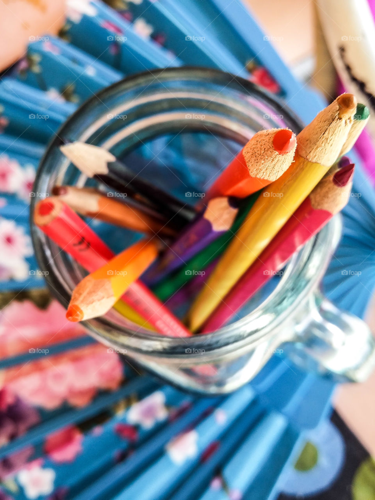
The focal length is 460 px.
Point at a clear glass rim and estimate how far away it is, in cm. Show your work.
Pixel: (235, 329)
Edge pixels: (93, 96), (258, 341)
Size in the image = sqrt((258 - 93)^2 + (341 - 96)^2) = 295 px
Real size ≈ 7.5 cm
Distance = focal length * real size / size in the image = 460 * 7.5 / 295 = 11.7 cm
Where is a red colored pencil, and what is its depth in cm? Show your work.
Pixel: (287, 242)
Edge pixels: (206, 332), (353, 165)
Size in the image = sqrt((353 - 206)^2 + (332 - 165)^2) = 222 px
Real size ≈ 5.2 cm
Distance = focal length * real size / size in the image = 460 * 5.2 / 222 = 10.8 cm
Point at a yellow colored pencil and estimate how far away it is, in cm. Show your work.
Pixel: (277, 202)
Edge pixels: (189, 326), (353, 96)
Size in the image = sqrt((353 - 189)^2 + (326 - 96)^2) = 282 px
Real size ≈ 6.1 cm
Distance = focal length * real size / size in the image = 460 * 6.1 / 282 = 10.0 cm
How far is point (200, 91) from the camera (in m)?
0.13
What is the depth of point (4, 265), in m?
0.15
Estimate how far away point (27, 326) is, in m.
0.15
